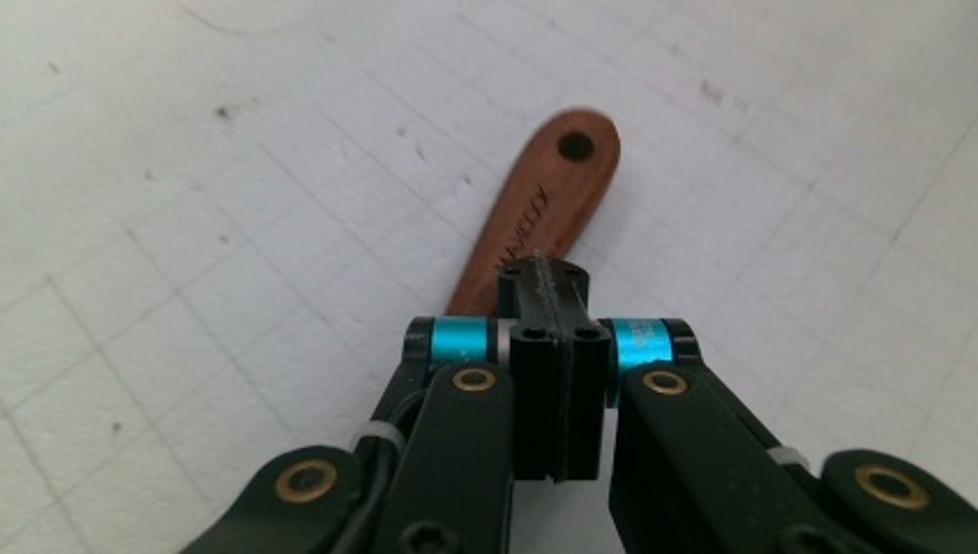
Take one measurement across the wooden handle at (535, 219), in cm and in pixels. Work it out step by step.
Actual span ≈ 2.1 cm
Endpoints: (498, 199), (573, 239)
Span in the image = √((573 − 498)² + (239 − 199)²) = 85 px
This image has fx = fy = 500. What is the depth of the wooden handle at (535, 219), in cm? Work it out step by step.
Distance from the camera = focal length × actual span / span in the image = 500 × 2.1 / 85 = 12.4 cm
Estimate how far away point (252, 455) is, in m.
0.103
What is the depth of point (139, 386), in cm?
10.8
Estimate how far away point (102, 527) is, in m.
0.096
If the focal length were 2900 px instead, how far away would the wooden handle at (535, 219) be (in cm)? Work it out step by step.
Distance from the camera = focal length × actual span / span in the image = 2900 × 2.1 / 85 = 71.6 cm
